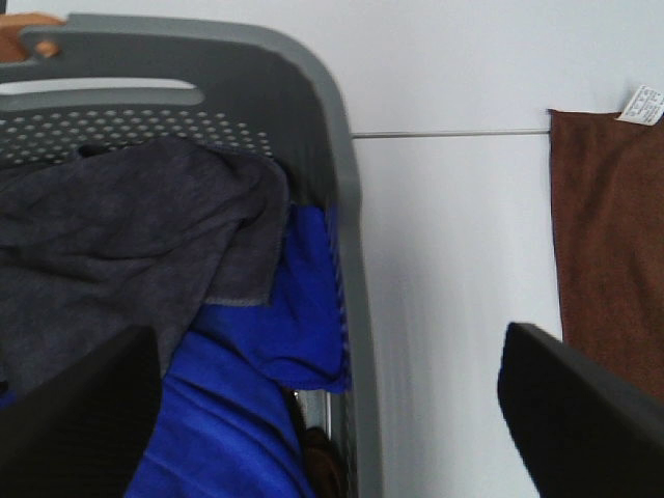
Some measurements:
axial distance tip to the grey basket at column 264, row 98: 20.0 cm
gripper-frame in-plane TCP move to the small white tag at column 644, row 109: 26.3 cm right, 1.2 cm up
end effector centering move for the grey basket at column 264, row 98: 3.5 cm left, 3.7 cm up
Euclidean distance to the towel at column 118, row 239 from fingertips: 25.8 cm
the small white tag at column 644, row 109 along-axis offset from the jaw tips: 32.5 cm
